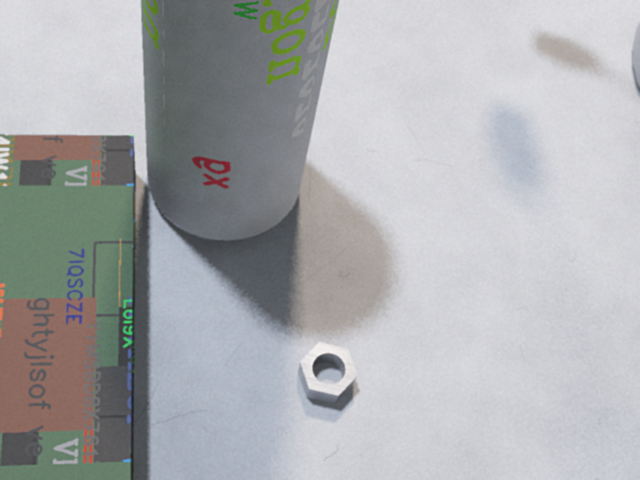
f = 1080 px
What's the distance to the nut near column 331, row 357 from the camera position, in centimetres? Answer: 34.3 centimetres
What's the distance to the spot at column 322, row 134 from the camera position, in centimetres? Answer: 38.9 centimetres
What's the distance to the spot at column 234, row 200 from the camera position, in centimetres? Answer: 33.5 centimetres
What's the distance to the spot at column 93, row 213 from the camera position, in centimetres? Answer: 33.5 centimetres
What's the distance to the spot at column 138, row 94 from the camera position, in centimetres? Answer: 38.7 centimetres
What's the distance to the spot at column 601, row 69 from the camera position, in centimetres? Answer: 41.9 centimetres
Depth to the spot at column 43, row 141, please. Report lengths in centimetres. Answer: 34.5 centimetres
